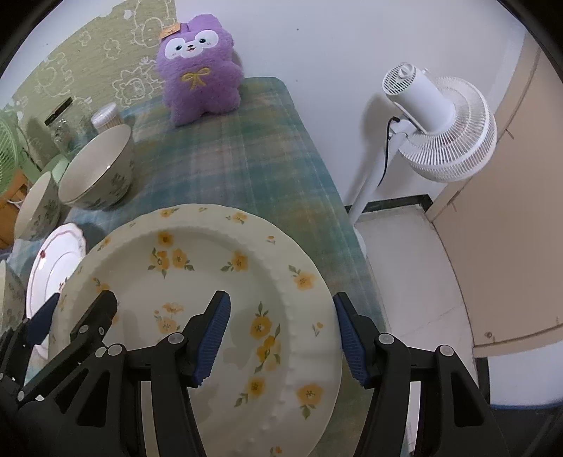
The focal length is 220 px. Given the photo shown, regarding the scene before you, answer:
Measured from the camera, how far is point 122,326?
0.123 m

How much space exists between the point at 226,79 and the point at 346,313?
0.343m

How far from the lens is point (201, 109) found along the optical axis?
28.0cm

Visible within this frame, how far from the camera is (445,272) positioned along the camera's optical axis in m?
0.885

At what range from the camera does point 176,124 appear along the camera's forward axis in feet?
0.929

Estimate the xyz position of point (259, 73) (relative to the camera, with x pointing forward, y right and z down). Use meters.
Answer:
(0.361, -0.043, -0.357)

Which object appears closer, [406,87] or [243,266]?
[243,266]

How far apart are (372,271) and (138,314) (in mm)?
948

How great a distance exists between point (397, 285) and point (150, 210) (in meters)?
0.986

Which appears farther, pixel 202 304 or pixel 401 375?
pixel 202 304

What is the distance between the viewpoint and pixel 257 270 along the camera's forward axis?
129 mm

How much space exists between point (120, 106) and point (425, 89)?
63.1cm

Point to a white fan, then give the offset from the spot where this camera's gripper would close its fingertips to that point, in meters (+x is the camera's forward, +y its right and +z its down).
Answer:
(443, 123), offset (0.173, 0.337, -0.278)

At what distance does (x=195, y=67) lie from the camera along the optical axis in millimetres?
226

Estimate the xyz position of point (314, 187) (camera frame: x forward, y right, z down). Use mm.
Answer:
(222, 37, -56)

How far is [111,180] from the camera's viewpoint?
17.1 centimetres

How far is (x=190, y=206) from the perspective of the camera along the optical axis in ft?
0.519

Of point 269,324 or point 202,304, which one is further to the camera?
point 202,304
